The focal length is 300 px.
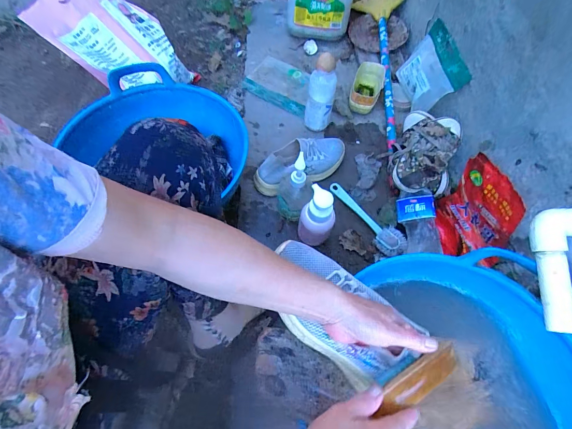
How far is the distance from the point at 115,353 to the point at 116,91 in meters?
0.590

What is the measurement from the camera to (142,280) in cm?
32.7

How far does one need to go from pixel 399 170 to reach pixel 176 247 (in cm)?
48.4

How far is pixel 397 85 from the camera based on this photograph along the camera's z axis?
872mm

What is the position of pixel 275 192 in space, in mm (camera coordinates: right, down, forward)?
(-23, -50, 668)

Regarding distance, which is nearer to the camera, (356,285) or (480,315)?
(356,285)

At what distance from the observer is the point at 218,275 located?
28.2 cm

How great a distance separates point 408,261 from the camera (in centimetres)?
45.0

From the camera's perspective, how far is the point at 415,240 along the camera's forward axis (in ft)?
2.025

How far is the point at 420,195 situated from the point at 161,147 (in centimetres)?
52.7

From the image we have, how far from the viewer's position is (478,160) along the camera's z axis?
627 mm

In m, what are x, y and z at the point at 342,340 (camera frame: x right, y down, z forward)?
(0.062, 0.139, 0.327)

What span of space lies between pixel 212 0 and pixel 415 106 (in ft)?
2.904

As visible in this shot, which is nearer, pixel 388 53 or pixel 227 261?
pixel 227 261

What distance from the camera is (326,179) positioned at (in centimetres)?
70.5

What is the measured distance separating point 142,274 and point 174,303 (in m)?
0.329

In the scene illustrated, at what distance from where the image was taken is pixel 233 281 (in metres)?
0.287

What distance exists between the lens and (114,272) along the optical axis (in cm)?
31.3

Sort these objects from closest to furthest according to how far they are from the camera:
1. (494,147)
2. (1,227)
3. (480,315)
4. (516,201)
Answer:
1. (1,227)
2. (480,315)
3. (516,201)
4. (494,147)

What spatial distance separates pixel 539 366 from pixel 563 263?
0.812ft

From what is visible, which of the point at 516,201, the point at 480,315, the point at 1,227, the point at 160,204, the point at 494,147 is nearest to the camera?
the point at 1,227

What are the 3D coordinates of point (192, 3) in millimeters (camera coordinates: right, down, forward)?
(-360, -812, 1143)

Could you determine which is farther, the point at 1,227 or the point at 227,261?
the point at 227,261
